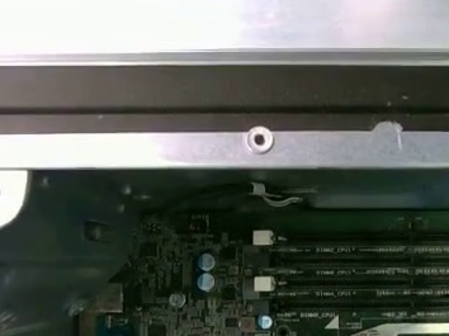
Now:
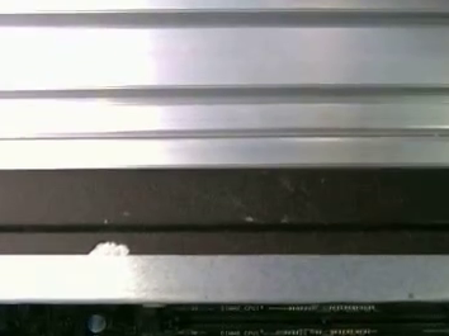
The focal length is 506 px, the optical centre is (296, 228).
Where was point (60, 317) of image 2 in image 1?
[169, 258]
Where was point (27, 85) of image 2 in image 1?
[123, 49]
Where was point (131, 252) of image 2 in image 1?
[402, 129]
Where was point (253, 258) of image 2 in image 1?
out of view
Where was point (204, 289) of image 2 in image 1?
out of view
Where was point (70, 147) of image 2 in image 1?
hidden
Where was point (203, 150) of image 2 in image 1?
hidden
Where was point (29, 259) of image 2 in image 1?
[324, 133]
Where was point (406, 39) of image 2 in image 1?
out of view
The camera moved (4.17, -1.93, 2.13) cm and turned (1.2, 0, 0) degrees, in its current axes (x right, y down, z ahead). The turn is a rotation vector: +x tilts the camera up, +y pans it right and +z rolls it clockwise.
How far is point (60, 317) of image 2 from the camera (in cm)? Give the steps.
Match in image 1: (169, 258)
Lens distortion: small
With the camera's turn undone = (169, 258) rotated by (-1.2, 0, 0) degrees = (169, 269)
Parallax in x = 169 − 60 = 109 px
Pixels from centre = 169 − 296 = -127 px
Depth = (focal length × move right − pixels from centre × move ahead) ÷ parallax = (506 × 4.17 − (-127) × 2.13) ÷ 109 = (2110.02 − (-270.51)) ÷ 109 = 2380.53 ÷ 109 = 21.8 cm
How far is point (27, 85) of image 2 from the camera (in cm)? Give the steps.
Match in image 1: (123, 49)
Lens distortion: small
With the camera's turn undone = (123, 49) rotated by (-1.2, 0, 0) degrees = (124, 61)
Parallax in x = 124 − 27 = 97 px
Pixels from centre = 124 − 296 = -172 px
Depth = (focal length × move right − pixels from centre × move ahead) ÷ parallax = (506 × 4.17 − (-172) × 2.13) ÷ 97 = (2110.02 − (-366.36)) ÷ 97 = 2476.38 ÷ 97 = 25.5 cm
